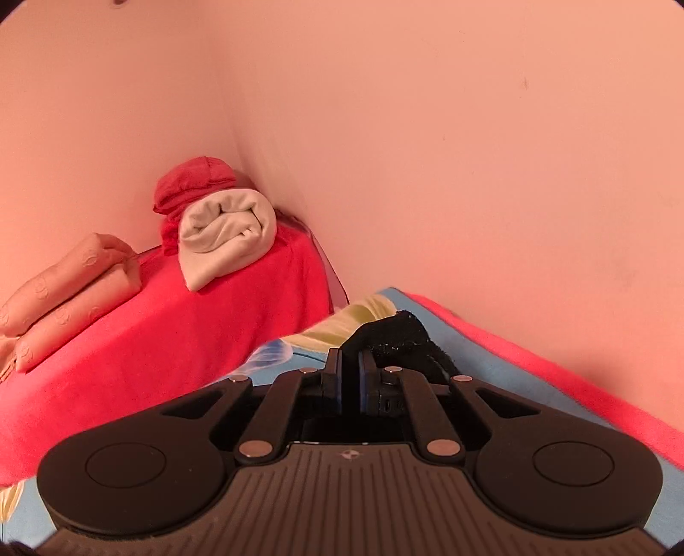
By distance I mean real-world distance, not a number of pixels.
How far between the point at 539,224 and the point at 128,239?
1364 millimetres

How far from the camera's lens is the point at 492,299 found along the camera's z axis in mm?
346

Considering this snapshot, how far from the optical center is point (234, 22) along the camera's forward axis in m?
0.663

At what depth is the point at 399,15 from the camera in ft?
0.859

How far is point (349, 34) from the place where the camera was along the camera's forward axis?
0.344 metres

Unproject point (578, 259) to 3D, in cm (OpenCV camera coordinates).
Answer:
(20.1, -1.5, 22.7)

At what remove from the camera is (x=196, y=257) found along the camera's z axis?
0.672 metres

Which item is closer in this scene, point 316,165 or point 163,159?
point 316,165

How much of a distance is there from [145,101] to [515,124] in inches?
53.08

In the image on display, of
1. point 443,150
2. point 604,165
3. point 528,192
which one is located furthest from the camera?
point 443,150

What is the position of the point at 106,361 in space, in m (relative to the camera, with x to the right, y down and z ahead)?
(-0.570, 0.197, 0.574)

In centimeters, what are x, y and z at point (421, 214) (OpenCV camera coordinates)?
(9.4, -8.1, 39.9)

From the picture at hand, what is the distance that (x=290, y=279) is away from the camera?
2.445ft

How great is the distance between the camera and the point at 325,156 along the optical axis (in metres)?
0.563

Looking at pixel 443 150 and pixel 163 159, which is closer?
pixel 443 150

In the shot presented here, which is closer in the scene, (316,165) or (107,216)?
(316,165)

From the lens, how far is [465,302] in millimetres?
394

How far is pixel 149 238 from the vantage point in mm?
1122

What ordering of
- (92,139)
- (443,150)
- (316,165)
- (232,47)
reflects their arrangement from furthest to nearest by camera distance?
(92,139)
(232,47)
(316,165)
(443,150)

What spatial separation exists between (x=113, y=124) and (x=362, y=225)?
3.848ft

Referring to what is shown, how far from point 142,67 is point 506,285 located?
1.459 metres

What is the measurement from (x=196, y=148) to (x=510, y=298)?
1.260m

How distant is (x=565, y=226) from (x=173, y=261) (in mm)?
992
